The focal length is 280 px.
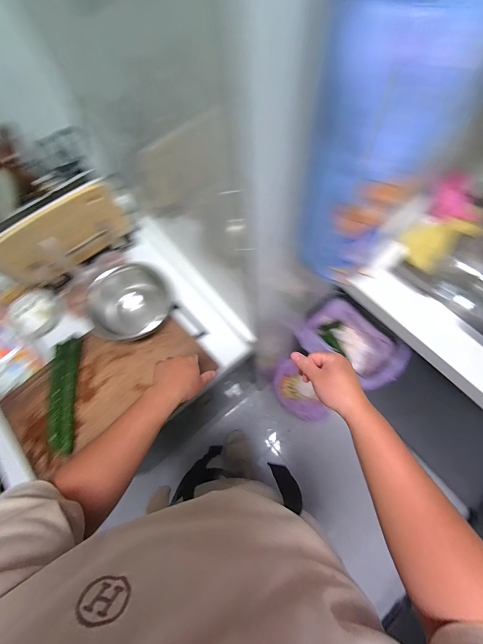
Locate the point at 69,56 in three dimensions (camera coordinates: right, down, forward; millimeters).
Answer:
(-304, -469, 492)

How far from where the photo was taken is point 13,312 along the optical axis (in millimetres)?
694

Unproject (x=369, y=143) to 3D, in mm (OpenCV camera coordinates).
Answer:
(94, -131, 204)

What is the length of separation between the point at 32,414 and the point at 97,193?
50.4cm

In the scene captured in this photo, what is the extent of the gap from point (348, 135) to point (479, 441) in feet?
5.526

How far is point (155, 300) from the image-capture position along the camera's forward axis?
65.9 cm

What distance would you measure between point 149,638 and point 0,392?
26.50 inches

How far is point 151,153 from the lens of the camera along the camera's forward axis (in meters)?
0.661

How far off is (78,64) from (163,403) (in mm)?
620

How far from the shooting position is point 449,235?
2.384ft

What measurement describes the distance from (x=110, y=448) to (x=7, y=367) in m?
0.449

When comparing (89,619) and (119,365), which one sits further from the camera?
(119,365)

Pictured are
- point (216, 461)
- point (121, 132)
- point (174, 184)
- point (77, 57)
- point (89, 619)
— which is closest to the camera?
point (89, 619)

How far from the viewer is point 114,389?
0.634 meters

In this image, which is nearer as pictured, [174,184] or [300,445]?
[174,184]

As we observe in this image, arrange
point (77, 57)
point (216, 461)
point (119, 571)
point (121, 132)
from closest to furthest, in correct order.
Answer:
point (119, 571), point (77, 57), point (121, 132), point (216, 461)

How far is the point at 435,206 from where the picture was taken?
0.727 meters

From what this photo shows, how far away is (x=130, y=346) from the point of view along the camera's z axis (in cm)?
68.1

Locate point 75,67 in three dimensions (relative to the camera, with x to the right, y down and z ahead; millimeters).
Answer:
(-301, -460, 504)

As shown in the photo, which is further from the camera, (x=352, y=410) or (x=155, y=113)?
(x=155, y=113)

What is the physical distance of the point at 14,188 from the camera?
0.534 meters

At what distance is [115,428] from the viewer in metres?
0.402

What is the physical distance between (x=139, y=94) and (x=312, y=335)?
0.713 metres
